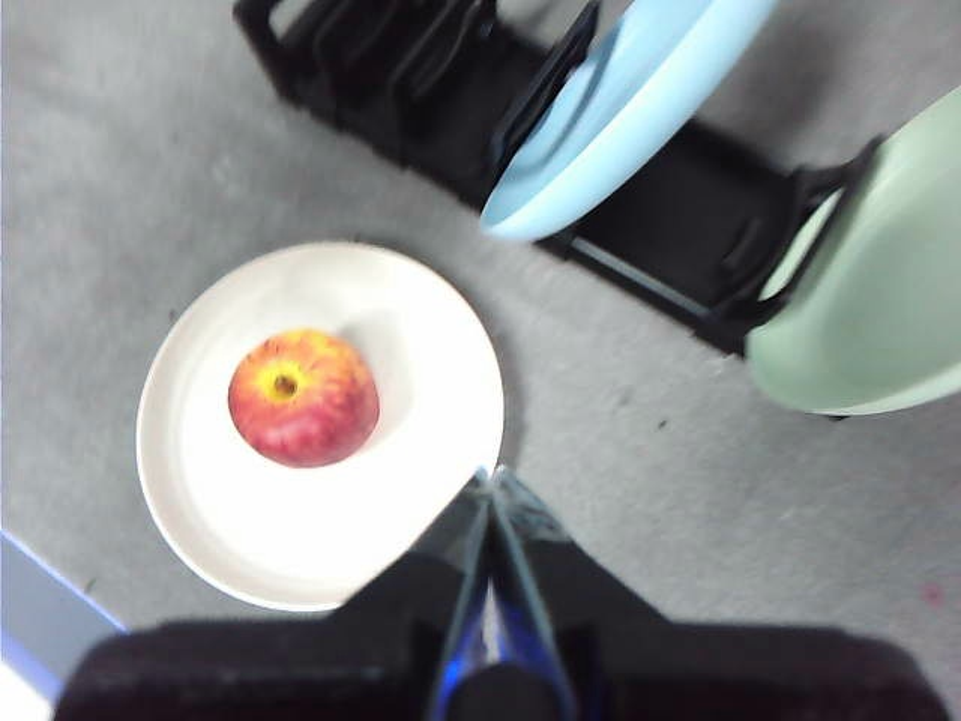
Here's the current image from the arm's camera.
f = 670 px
[INFO] width (the apple) (centimeters): 6.9
[INFO] distance the blue plate at (x=668, y=51) to the apple at (x=302, y=397) (centimeters): 21.5
